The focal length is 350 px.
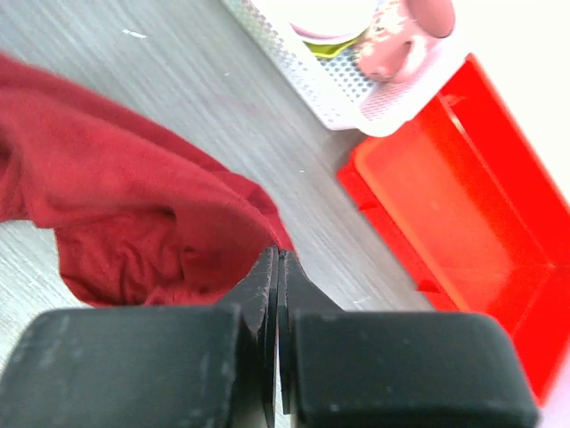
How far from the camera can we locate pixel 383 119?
409 mm

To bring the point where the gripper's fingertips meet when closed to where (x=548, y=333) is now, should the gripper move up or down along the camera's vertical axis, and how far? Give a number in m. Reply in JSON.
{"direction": "down", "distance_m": 0.168}

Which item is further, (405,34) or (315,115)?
(315,115)

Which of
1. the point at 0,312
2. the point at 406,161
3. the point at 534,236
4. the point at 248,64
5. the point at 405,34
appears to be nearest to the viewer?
the point at 0,312

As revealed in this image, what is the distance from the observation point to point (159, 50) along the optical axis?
16.15 inches

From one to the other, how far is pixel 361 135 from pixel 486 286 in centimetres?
32.7

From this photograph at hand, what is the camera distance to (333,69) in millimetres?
493

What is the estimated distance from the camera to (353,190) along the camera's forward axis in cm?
46.4

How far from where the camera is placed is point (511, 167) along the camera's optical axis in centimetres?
56.8

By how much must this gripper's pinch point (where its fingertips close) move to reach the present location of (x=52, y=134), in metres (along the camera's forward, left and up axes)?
(0.126, 0.183, 0.081)

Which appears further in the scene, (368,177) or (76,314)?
(368,177)

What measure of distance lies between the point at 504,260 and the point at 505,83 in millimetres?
290

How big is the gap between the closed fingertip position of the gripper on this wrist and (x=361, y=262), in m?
0.350

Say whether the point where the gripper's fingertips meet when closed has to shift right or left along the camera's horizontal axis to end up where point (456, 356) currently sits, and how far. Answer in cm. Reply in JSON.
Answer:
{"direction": "right", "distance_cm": 1.9}

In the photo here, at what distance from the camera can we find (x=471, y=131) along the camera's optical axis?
1.887 feet

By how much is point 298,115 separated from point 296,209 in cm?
12.9

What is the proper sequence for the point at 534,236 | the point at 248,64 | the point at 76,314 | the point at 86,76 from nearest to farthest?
the point at 76,314 < the point at 86,76 < the point at 248,64 < the point at 534,236

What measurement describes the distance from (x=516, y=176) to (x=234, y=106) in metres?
0.472

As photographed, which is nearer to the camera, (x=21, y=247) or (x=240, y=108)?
(x=21, y=247)

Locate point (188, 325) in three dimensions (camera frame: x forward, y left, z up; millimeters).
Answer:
(34, 10, -11)

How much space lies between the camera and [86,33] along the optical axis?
38.1cm

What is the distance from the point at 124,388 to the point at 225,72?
457 millimetres

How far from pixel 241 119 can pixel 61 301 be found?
281 millimetres

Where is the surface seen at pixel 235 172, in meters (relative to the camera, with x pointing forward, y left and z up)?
(0.422, 0.061, 0.050)

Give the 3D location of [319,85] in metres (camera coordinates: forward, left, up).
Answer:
(0.389, -0.037, 0.143)

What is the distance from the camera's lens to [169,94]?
40.8cm

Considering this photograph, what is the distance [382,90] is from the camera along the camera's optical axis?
19.49 inches
